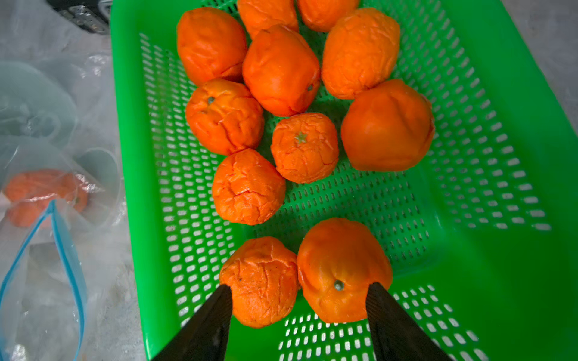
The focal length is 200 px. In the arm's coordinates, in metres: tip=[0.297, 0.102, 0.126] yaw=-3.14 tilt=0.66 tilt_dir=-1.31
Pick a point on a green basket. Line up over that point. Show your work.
Green basket: pixel (470, 220)
Where the gripper would land: (308, 268)
Error right in the image ≈ 0.121 m
Error up in the image ≈ 0.032 m
Image right, in the arm's axes = (cos(yaw), sin(yaw)) = (cos(-3.14), sin(-3.14)) = (-1.000, -0.002)
Image up, in the arm's axes = (-sin(yaw), cos(yaw)) = (0.002, -1.000)
Move = error right × image right + error up × image up = 0.121 × (-1.000, -0.002) + 0.032 × (0.002, -1.000) = (-0.121, -0.032) m
New position = tip + move = (0.297, 0.102) + (-0.121, -0.032) = (0.176, 0.070) m
Length of the move = √((-0.121)² + (-0.032)²) = 0.125 m
Lined up already (within 0.02 m)? 0.125 ≥ 0.02, so no
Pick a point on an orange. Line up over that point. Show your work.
Orange: pixel (362, 43)
Where the gripper would land: (308, 268)
Error right in the image ≈ 0.042 m
Error up in the image ≈ 0.158 m
Image right, in the arm's axes = (cos(yaw), sin(yaw)) = (cos(-3.14), sin(-3.14)) = (-1.000, -0.002)
Image up, in the arm's axes = (-sin(yaw), cos(yaw)) = (0.002, -1.000)
Move = error right × image right + error up × image up = 0.042 × (-1.000, -0.002) + 0.158 × (0.002, -1.000) = (-0.042, -0.158) m
New position = tip + move = (0.297, 0.102) + (-0.042, -0.158) = (0.255, -0.056) m
Length of the move = √((-0.042)² + (-0.158)²) = 0.163 m
Lined up already (within 0.02 m)? 0.163 ≥ 0.02, so no
